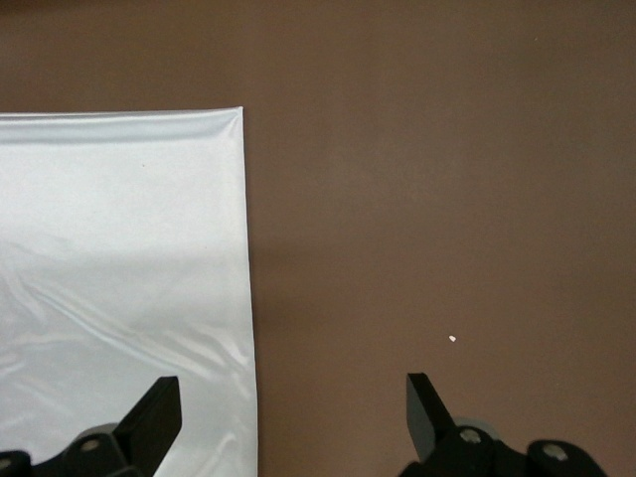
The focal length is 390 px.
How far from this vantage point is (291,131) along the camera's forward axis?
51.9 cm

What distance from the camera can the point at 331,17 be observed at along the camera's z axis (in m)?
0.52

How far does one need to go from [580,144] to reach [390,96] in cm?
26.8

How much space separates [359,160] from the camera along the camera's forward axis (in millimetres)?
520

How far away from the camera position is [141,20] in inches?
20.61

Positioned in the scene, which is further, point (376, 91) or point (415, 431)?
point (376, 91)

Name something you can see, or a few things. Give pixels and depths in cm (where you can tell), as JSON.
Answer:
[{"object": "cloth", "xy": [120, 249]}, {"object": "small white crumb", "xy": [452, 339], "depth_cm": 53.0}]

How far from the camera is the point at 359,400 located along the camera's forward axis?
21.24 inches

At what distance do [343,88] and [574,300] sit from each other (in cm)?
42.9

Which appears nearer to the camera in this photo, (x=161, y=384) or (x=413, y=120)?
(x=161, y=384)

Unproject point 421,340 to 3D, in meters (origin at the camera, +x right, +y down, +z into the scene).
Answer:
(0.140, 0.139, 0.531)

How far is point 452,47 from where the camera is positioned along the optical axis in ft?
1.71

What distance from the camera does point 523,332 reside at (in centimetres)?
52.5

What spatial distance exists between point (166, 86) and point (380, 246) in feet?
1.20

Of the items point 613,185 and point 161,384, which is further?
point 613,185

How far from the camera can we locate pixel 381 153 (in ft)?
1.71

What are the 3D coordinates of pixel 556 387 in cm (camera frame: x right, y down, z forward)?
(32.7, 20.4, 52.9)

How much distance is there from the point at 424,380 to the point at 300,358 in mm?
417
